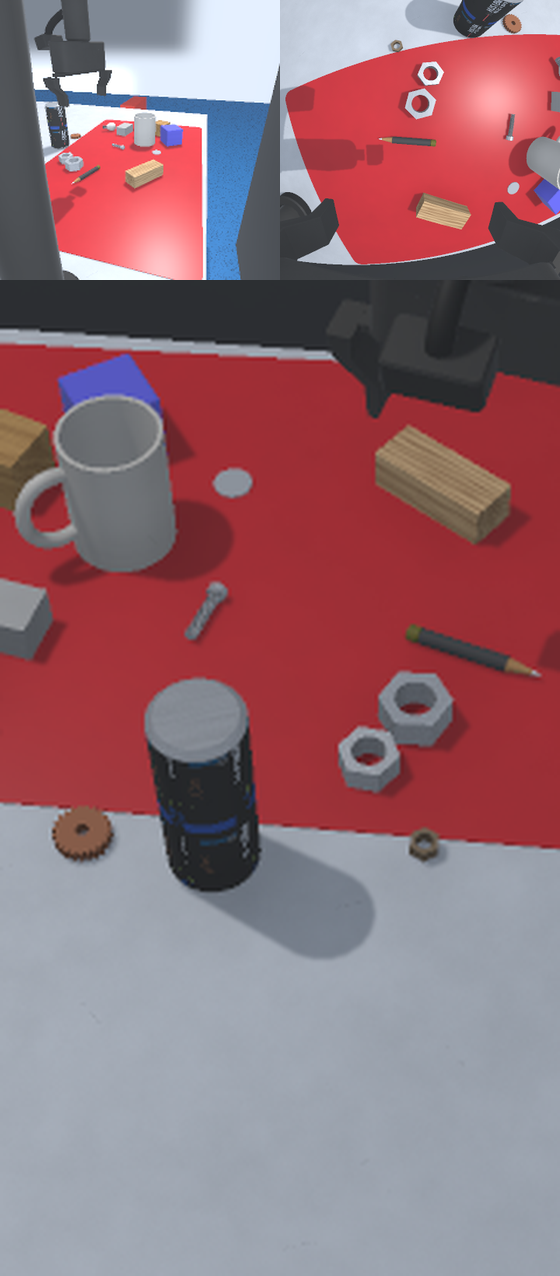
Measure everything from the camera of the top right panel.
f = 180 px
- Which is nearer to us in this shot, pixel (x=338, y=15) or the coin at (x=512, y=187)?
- Pixel (x=338, y=15).
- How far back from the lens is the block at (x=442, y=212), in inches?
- Approximately 11.2 inches.
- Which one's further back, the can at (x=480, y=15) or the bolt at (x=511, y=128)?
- The bolt.
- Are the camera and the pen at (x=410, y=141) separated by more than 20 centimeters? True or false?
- True.
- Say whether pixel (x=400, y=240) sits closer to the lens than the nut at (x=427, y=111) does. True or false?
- False.
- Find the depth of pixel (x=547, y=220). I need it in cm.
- Approximately 34.0 centimeters.
